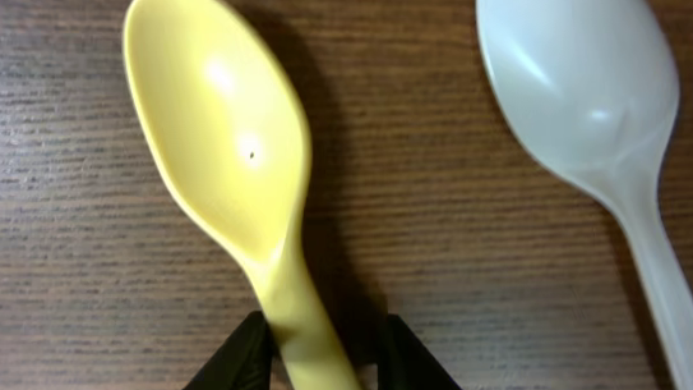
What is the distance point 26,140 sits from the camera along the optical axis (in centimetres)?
9.0

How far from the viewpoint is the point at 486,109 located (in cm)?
9.5

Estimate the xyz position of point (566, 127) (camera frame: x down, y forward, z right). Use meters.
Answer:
(-0.015, 0.095, 0.049)

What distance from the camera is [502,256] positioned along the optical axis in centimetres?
10.1

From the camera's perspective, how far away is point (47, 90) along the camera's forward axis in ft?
0.290

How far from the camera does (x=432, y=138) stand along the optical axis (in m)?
0.095

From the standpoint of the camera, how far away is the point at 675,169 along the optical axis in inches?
3.94

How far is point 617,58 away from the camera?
0.306ft

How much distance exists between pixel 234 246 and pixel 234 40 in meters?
0.041

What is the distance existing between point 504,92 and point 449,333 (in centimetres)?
5.8

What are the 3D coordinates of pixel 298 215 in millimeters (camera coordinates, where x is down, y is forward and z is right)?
(4, 83, -10)

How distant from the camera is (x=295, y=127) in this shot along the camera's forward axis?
0.080 meters

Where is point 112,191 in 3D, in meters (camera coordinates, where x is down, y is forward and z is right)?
(-0.001, 0.093, -0.054)

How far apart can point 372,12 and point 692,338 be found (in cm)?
10.9

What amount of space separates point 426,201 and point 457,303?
1.03 inches

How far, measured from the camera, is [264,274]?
84 millimetres

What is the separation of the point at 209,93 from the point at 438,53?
0.166 ft
